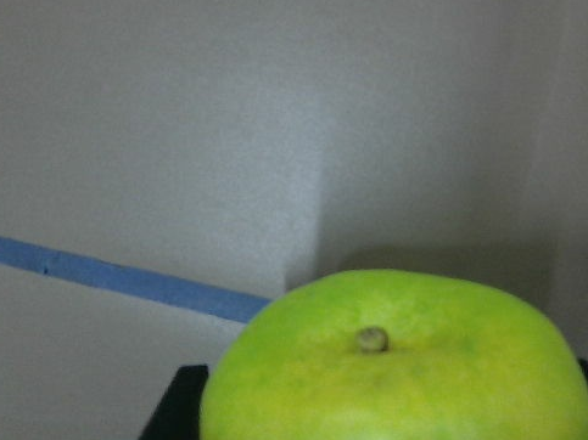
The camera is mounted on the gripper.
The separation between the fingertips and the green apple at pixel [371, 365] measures 0.052m.
